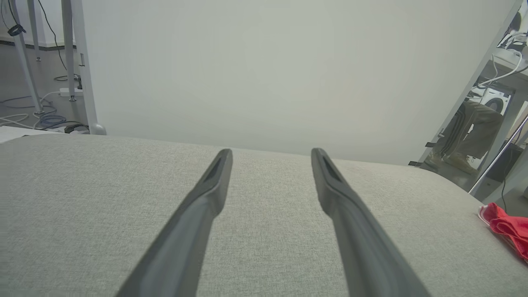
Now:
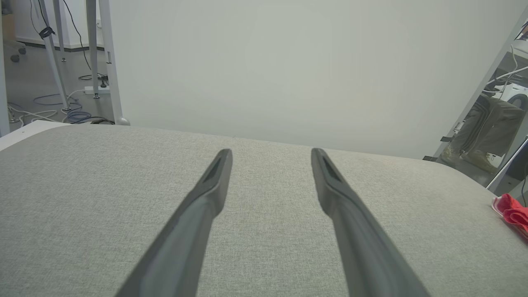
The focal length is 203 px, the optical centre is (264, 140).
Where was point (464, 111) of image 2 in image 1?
[447, 117]
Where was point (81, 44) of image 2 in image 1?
[55, 43]
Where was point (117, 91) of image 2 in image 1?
[92, 96]
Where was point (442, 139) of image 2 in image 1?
[427, 145]
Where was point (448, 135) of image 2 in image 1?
[432, 141]
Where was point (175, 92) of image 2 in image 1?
[155, 97]
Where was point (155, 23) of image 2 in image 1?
[132, 24]
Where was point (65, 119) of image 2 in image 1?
[37, 124]
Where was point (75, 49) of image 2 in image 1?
[50, 48]
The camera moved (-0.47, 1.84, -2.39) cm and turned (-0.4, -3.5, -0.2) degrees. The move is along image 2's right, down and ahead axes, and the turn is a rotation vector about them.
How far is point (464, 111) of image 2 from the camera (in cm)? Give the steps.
Same point in image 1: (447, 117)
Lens distortion: too large to triangulate
Depth by eye ≈ 69.7 cm
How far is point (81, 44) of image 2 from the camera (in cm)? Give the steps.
Same point in image 1: (55, 43)
Lens distortion: too large to triangulate
Depth by eye ≈ 237.5 cm
